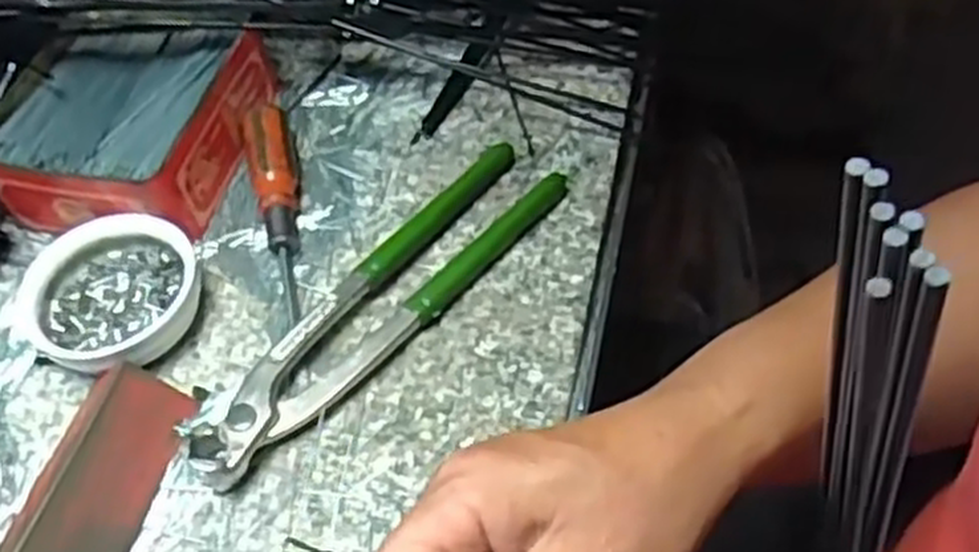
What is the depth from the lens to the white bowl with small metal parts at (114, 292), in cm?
40.7
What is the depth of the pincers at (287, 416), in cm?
40.0
